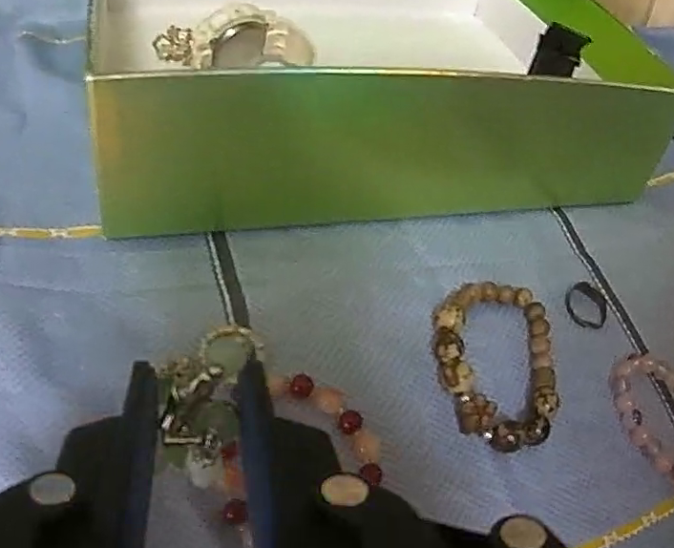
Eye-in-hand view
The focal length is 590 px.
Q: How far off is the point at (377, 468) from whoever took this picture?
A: Roughly 17.7 centimeters.
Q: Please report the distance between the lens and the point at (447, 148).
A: Roughly 22.2 centimeters.
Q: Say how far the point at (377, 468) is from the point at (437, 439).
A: Roughly 2.5 centimeters.
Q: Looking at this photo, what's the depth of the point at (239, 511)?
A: Roughly 16.0 centimeters.
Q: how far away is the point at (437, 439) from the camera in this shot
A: Roughly 19.0 centimeters.
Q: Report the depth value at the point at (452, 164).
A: Roughly 23.1 centimeters.
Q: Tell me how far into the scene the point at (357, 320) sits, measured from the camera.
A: Roughly 21.4 centimeters.
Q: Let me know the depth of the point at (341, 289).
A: Roughly 22.1 centimeters.
